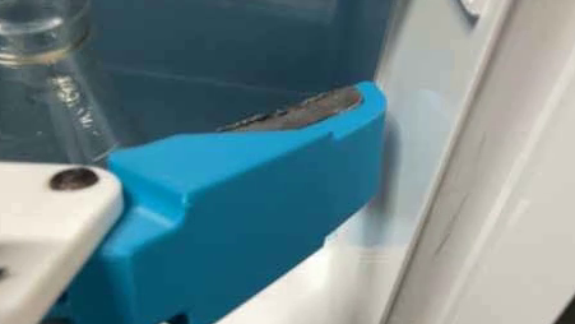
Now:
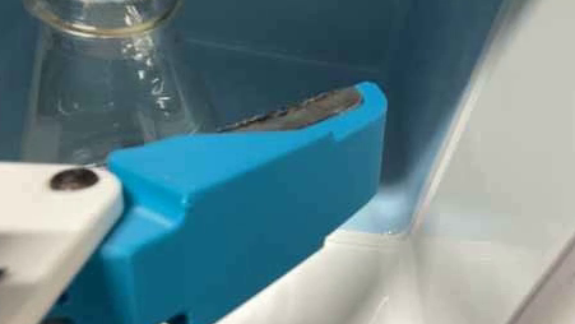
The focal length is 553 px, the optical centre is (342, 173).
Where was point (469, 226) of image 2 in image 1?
[371, 224]
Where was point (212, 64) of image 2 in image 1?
[164, 92]
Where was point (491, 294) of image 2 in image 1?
[381, 280]
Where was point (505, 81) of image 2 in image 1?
[391, 93]
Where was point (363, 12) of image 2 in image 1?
[303, 40]
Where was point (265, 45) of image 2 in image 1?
[215, 73]
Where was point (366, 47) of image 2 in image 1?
[309, 72]
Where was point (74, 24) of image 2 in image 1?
out of view
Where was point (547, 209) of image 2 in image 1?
[409, 199]
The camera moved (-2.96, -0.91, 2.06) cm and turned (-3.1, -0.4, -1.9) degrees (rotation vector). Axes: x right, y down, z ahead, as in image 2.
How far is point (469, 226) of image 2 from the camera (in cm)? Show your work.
In image 1: (371, 224)
Lens distortion: small
Corrected for the turn = (371, 224) rotated by (3.1, 0.4, 1.9) degrees = (374, 195)
Parallax in x = 374 − 469 = -95 px
Pixels from centre = 374 − 342 = 32 px
Depth = (focal length × move right − pixels from centre × move ahead) / parallax = (553 × (-2.96) − 32 × 2.06) / (-95) = (-1636.88 − 65.92) / (-95) = -1702.8 / (-95) = 17.9 cm
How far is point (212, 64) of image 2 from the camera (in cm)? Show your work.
In image 1: (164, 92)
Lens distortion: small
Corrected for the turn = (164, 92) rotated by (3.1, 0.4, 1.9) degrees = (170, 56)
Parallax in x = 170 − 212 = -42 px
Pixels from centre = 170 − 342 = -172 px
Depth = (focal length × move right − pixels from centre × move ahead) / parallax = (553 × (-2.96) − (-172) × 2.06) / (-42) = (-1636.88 − (-354.32)) / (-42) = -1282.56 / (-42) = 30.5 cm
